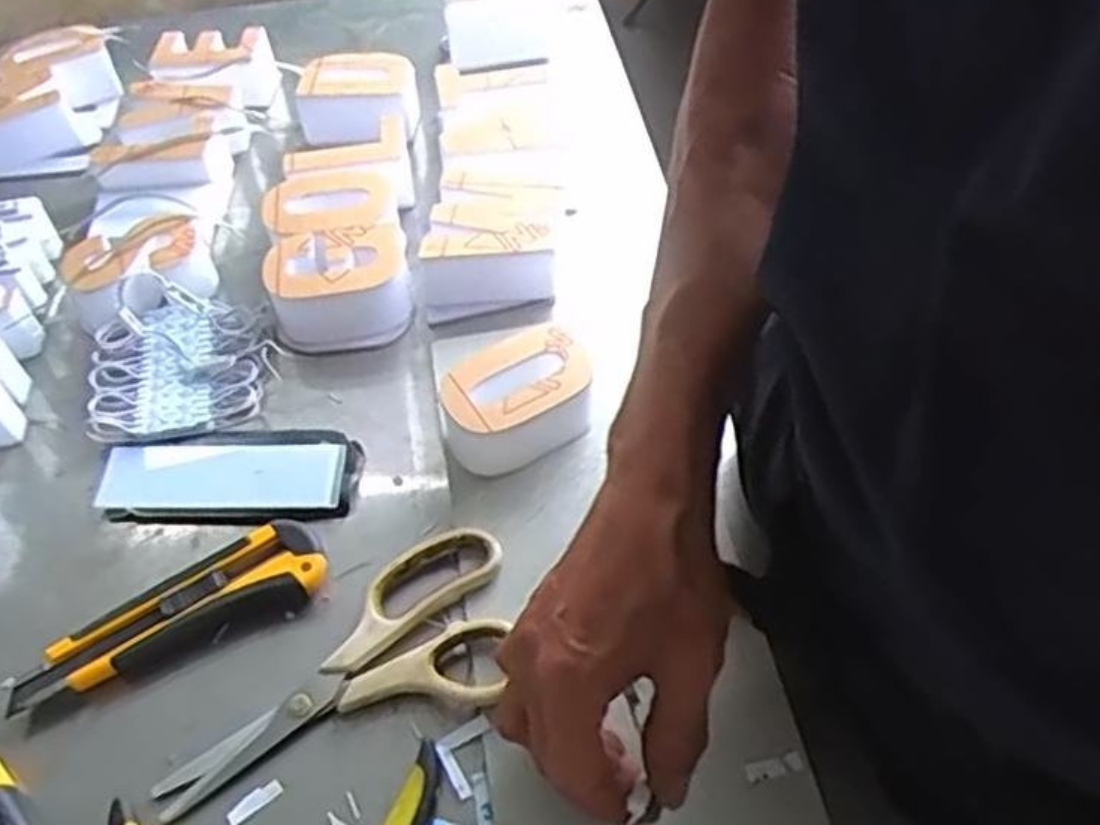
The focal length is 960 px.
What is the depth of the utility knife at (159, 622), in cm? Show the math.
Opposite edges: (8, 682), (327, 559)
Actual size parallel to the image plane ~ 16.9 cm
Size in pixels = sqrt((327 - 8)**2 + (682 - 559)**2) = 342 px
Depth = focal length * actual size / size in pixels = 960 * 16.9 / 342 = 47.4 cm
